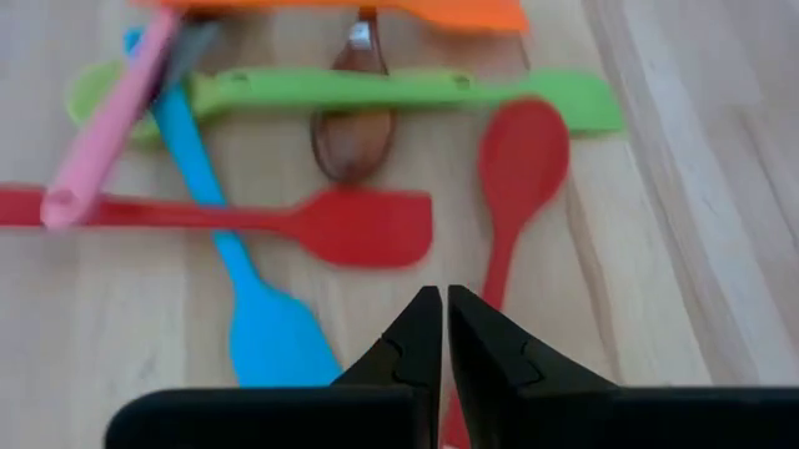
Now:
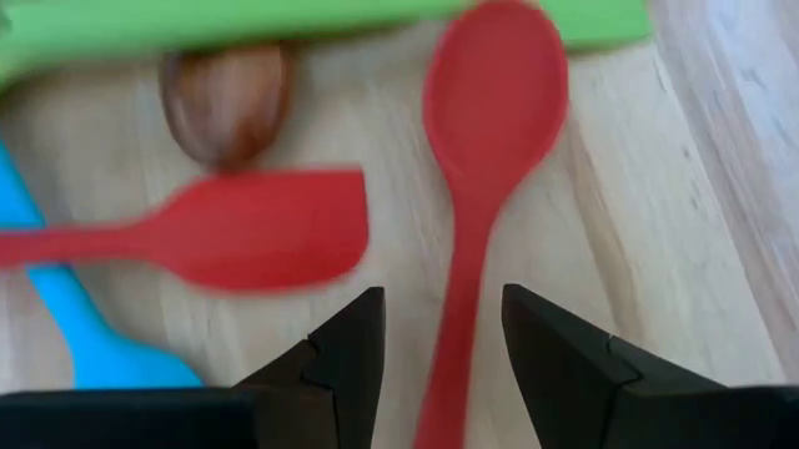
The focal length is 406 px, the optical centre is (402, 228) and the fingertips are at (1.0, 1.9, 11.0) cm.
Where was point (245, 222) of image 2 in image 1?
[355, 220]
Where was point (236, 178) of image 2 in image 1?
[350, 192]
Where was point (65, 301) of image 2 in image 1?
[234, 257]
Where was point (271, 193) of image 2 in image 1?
[372, 204]
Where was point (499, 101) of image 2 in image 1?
[527, 162]
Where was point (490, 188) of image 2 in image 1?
[518, 215]
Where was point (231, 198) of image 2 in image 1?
[347, 204]
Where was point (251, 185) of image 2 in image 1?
[360, 197]
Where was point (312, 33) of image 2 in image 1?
[409, 107]
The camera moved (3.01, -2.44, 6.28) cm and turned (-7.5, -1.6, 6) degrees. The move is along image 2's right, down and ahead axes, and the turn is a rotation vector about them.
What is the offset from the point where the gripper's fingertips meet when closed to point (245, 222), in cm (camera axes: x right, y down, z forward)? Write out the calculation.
Match in image 1: (355, 220)
Lens distortion: small
With the camera's turn undone = (355, 220) rotated by (7.5, 1.6, -6) degrees = (363, 171)
Shift in x = 363 - 245 = 118 px
Pixels from centre = 363 - 402 = -39 px
Depth = (focal length * move right - pixels from centre * move ahead) / shift = (406 * 3.01 - (-39) * 6.28) / 118 = (1222.06 - (-244.92)) / 118 = 1466.98 / 118 = 12.4 cm
Right of the camera = (x - centre x) * depth / focal length = (245 - 402) * 12.4 / 406 = -4.8 cm
Down from the camera = (y - centre y) * depth / focal length = (222 - 228) * 12.4 / 406 = -0.2 cm
Offset = (right, down, depth) - fingertips = (-4.8, -0.2, 12.4) - (1.0, 1.9, 11.0) = (-5.8, -2.1, 1.4) cm
If I closed now, would that point be between the fingertips? no
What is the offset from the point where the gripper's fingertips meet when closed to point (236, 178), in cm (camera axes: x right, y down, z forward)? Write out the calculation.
Match in image 1: (350, 192)
Lens distortion: small
With the camera's turn undone = (350, 192) rotated by (7.5, 1.6, -6) degrees = (354, 143)
Shift in x = 354 - 236 = 118 px
Pixels from centre = 354 - 402 = -48 px
Depth = (focal length * move right - pixels from centre * move ahead) / shift = (406 * 3.01 - (-48) * 6.28) / 118 = (1222.06 - (-301.44)) / 118 = 1523.5 / 118 = 12.9 cm
Right of the camera = (x - centre x) * depth / focal length = (236 - 402) * 12.9 / 406 = -5.3 cm
Down from the camera = (y - centre y) * depth / focal length = (178 - 228) * 12.9 / 406 = -1.6 cm
Offset = (right, down, depth) - fingertips = (-5.3, -1.6, 12.9) - (1.0, 1.9, 11.0) = (-6.3, -3.5, 1.9) cm
If I closed now, would that point be between the fingertips? no
